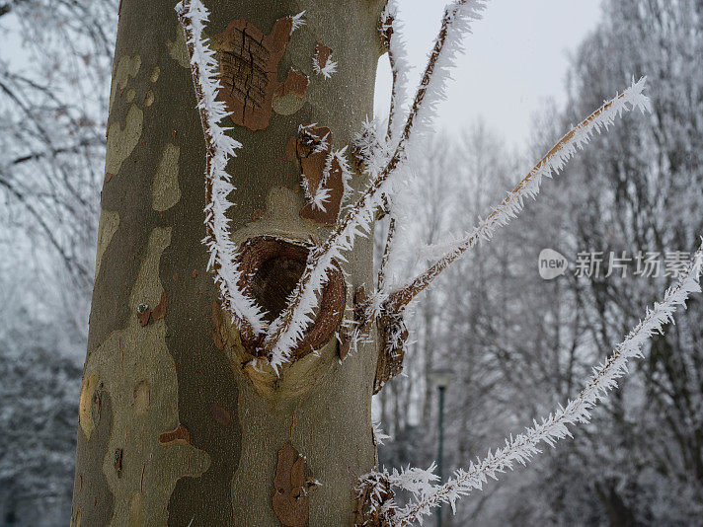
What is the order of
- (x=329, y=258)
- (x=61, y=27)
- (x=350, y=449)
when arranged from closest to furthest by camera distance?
1. (x=329, y=258)
2. (x=350, y=449)
3. (x=61, y=27)

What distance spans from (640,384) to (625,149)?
9.31 ft

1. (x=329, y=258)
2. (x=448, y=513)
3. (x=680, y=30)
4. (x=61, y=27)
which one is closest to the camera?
(x=329, y=258)

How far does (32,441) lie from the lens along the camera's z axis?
1041 cm

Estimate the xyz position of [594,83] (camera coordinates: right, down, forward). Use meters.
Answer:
(2.57, -1.90, 6.24)

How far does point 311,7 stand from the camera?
1.80 ft

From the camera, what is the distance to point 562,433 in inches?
20.4

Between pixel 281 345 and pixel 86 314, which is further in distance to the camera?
pixel 86 314

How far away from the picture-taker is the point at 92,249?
3540mm

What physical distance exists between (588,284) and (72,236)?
5536mm

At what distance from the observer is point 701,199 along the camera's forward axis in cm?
578

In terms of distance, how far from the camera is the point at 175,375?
1.57 ft

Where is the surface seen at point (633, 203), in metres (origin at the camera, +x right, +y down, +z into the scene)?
(3.20, -0.68, 6.69)

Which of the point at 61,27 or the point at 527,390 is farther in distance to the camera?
the point at 527,390

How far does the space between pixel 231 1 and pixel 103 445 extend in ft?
1.32

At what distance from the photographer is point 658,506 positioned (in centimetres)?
724

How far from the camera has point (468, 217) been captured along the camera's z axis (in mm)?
8167

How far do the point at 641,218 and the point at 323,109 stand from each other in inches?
267

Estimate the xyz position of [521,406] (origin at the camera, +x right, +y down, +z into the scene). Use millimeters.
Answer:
(2445, 2048, 8496)

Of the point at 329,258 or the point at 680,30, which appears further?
the point at 680,30

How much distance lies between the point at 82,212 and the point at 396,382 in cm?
867

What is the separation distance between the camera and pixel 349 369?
520 millimetres

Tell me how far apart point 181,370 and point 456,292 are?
29.1 feet
